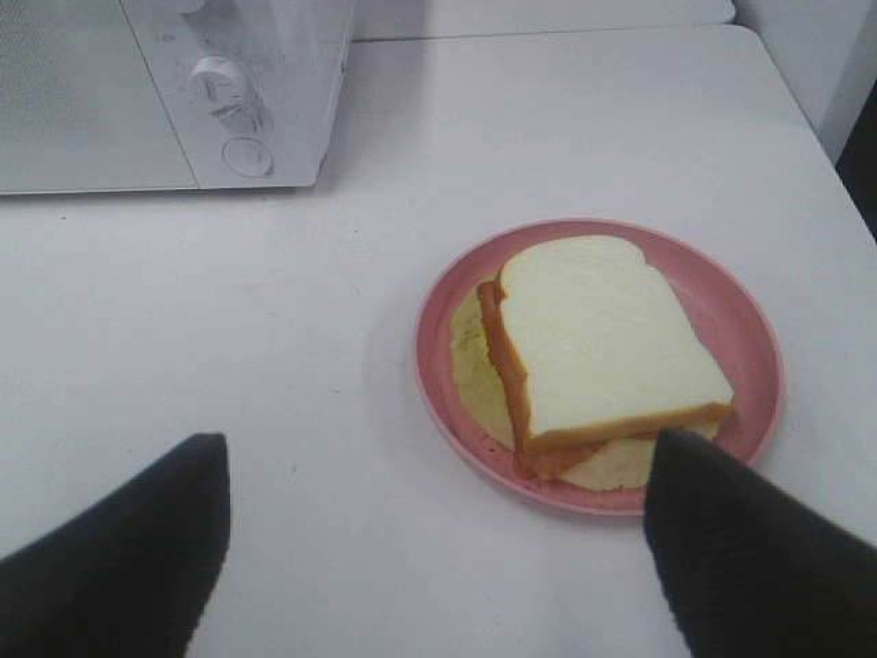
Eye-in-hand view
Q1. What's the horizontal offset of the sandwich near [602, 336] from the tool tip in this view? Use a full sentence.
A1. Measured left/right from the fingertips, the sandwich near [602, 336] sits 0.095 m to the right.

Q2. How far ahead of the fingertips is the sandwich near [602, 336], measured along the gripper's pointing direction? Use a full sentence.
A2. The forward offset of the sandwich near [602, 336] from the gripper's fingertips along the approach axis is 0.242 m.

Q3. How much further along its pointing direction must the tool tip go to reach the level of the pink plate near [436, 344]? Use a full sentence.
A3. The along-axis distance from the fingertips to the pink plate near [436, 344] works out to 0.283 m.

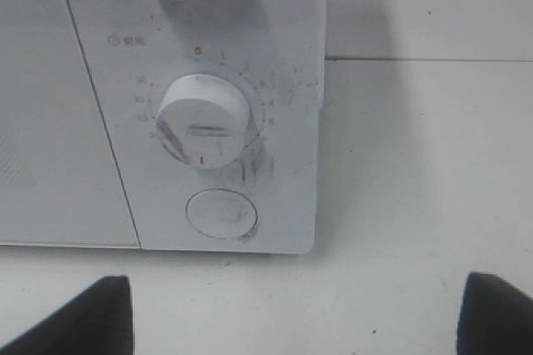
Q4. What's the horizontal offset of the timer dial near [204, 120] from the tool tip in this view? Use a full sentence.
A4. Measured left/right from the fingertips, the timer dial near [204, 120] sits 0.034 m to the left.

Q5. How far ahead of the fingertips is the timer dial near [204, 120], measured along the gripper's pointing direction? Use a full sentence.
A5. The forward offset of the timer dial near [204, 120] from the gripper's fingertips along the approach axis is 0.108 m.

